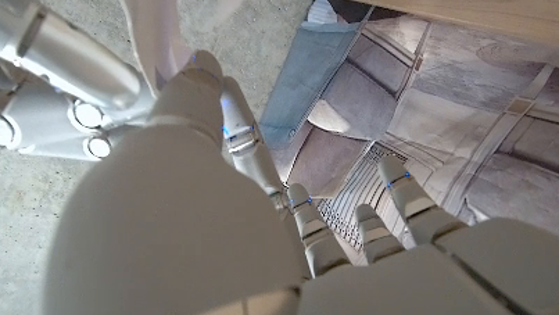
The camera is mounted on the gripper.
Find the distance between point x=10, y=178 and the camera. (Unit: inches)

It's 29.0 inches away.

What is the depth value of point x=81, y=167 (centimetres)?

Roughly 79.7 centimetres.

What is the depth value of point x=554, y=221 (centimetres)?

Approximately 33.7 centimetres.

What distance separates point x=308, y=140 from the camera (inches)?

Roughly 28.6 inches from the viewpoint.

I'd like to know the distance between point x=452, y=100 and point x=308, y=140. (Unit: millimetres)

That's roughly 312 millimetres.

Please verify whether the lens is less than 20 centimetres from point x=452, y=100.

No.

